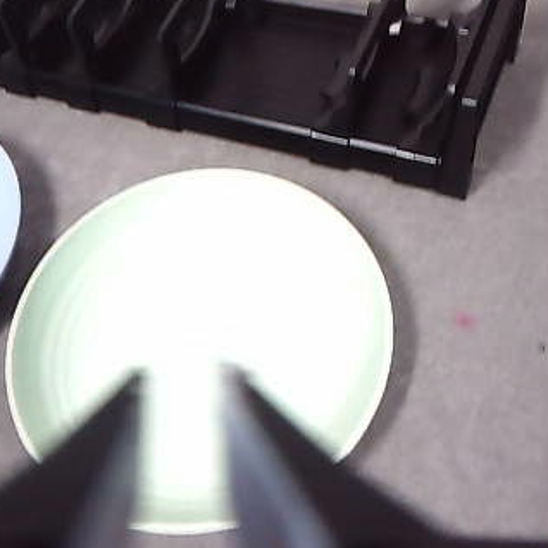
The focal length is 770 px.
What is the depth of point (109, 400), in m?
0.111
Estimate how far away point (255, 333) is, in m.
0.416
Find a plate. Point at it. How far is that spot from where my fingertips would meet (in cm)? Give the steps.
Where the fingertips would meet: pixel (194, 383), depth: about 13.4 cm
Plate: pixel (205, 271), depth: about 44.4 cm
Ahead = object depth - fingertip depth = 44.4 - 13.4 = 31.0 cm
Right of the fingertips: about 0.6 cm
Down from the fingertips: about -0.4 cm
Distance = sqrt(ahead^2 + right^2 + down^2) = sqrt(31.0^2 + 0.6^2 + (-0.4)^2) = 31.0 cm
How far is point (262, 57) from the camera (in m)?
0.513
